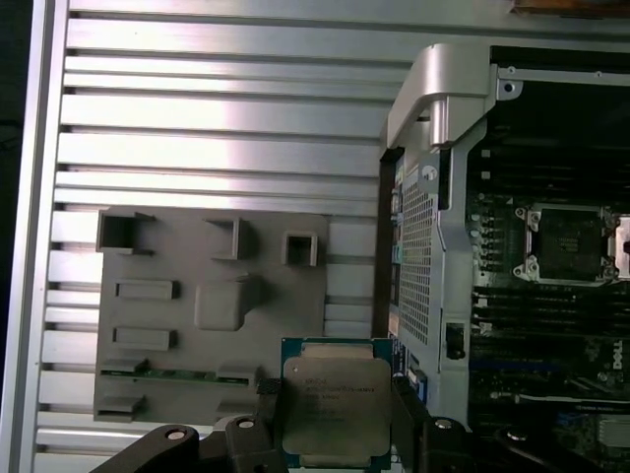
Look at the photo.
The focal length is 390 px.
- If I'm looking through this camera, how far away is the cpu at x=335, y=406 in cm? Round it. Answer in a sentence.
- In camera coordinates, the cpu at x=335, y=406 has a depth of 15 centimetres.
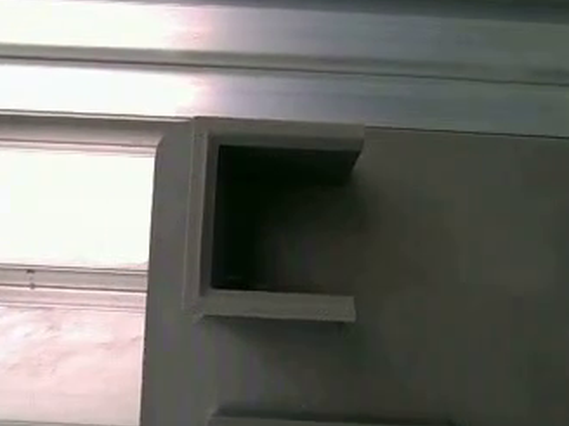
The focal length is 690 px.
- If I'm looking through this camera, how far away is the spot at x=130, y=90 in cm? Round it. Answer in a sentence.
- In camera coordinates, the spot at x=130, y=90 has a depth of 18 centimetres.
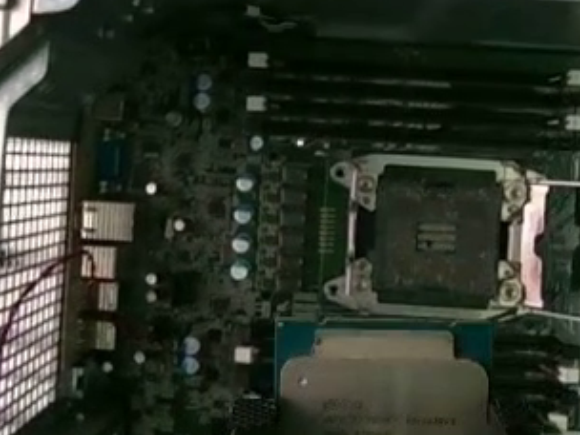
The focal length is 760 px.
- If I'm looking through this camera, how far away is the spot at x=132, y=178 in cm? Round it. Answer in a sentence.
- In camera coordinates, the spot at x=132, y=178 has a depth of 37 centimetres.
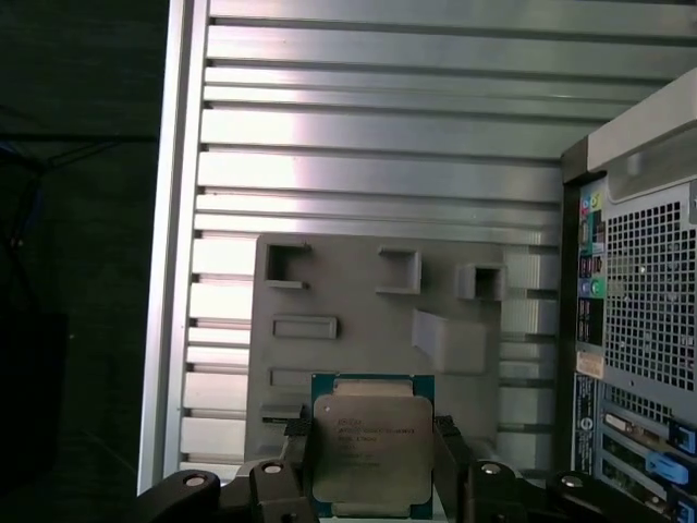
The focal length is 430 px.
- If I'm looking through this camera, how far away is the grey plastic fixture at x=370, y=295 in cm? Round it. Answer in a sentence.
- In camera coordinates, the grey plastic fixture at x=370, y=295 has a depth of 38 centimetres.
